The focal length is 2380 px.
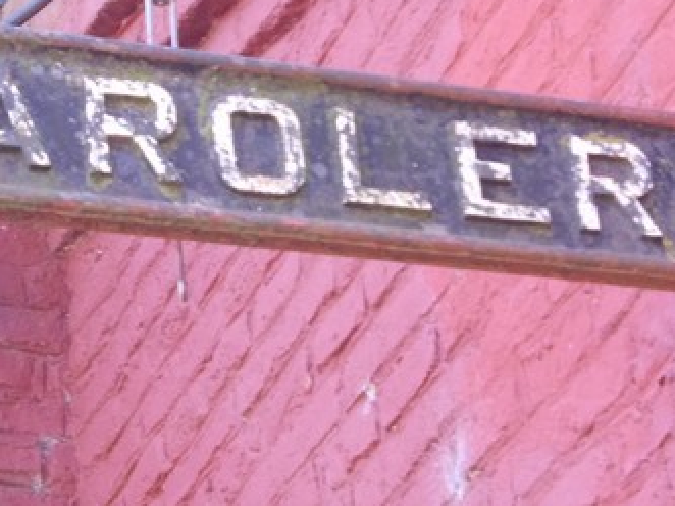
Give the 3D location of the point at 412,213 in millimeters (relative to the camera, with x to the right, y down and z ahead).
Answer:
(88, -46, 2767)

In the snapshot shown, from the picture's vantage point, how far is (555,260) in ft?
9.13

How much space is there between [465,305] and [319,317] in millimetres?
454

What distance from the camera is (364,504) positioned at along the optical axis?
4.01m

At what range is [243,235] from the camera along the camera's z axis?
8.81 feet

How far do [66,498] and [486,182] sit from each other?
2.26 meters

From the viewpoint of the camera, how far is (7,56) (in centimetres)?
271

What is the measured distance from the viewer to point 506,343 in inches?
147

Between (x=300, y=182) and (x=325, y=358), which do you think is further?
(x=325, y=358)

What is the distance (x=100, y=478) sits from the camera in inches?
190

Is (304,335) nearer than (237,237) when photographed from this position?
No

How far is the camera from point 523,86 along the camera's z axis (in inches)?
150

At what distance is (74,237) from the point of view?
5.15 m

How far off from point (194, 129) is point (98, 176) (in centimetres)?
14

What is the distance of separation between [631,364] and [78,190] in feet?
3.62

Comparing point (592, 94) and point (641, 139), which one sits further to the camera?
point (592, 94)

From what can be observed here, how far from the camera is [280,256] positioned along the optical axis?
175 inches

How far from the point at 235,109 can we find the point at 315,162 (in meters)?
0.11

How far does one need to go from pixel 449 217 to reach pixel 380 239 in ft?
0.33

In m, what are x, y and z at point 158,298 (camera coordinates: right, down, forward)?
(-0.36, 0.09, 4.80)

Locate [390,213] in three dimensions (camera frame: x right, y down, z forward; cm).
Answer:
(6, -5, 276)
